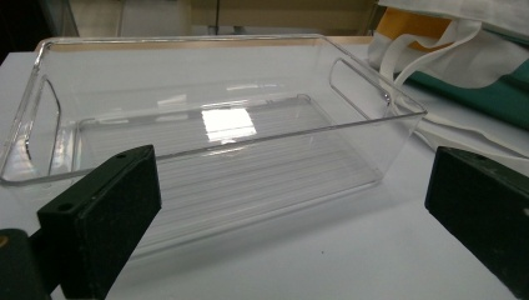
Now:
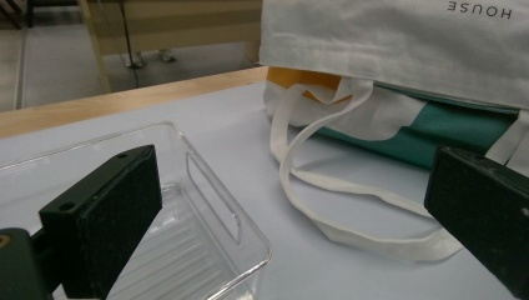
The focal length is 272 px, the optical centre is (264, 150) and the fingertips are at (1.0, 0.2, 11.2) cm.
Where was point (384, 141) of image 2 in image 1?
[481, 89]
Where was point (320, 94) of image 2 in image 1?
[424, 42]
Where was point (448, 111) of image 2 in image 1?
out of view
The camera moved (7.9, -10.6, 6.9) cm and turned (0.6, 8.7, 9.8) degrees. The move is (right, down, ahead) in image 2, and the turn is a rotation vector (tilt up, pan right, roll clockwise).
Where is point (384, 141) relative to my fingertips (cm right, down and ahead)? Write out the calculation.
Match in image 1: (481, 89)
Lens distortion: small
Without the rotation = (481, 89) rotated by (-0.6, -8.7, -9.8) degrees = (409, 68)
Parallax in y = 68 - 141 = -73 px
Pixels from centre = 68 - 150 = -82 px
Depth = (focal length * move down - pixels from centre * move ahead) / parallax = (272 * (-10.6) - (-82) * 6.9) / (-73) = (-2883.2 - (-565.8)) / (-73) = -2317.4 / (-73) = 31.7 cm
Right of the camera ~ 14.1 cm
Down from the camera ~ -1.0 cm
From the fingertips = (right, down, depth) - fingertips = (14.1, -1.0, 31.7) - (1.0, 0.2, 11.2) = (13.1, -1.2, 20.5) cm
Would closing now pinch that exact spot? no
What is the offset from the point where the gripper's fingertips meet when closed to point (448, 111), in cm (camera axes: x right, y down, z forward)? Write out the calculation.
Match in image 1: out of view, so can't triangulate
Depth ~ 28.0 cm
Right of the camera ~ 19.2 cm
Down from the camera ~ -4.0 cm
From the fingertips = (right, down, depth) - fingertips = (19.2, -4.0, 28.0) - (1.0, 0.2, 11.2) = (18.2, -4.2, 16.8) cm
Would closing now pinch that exact spot? no
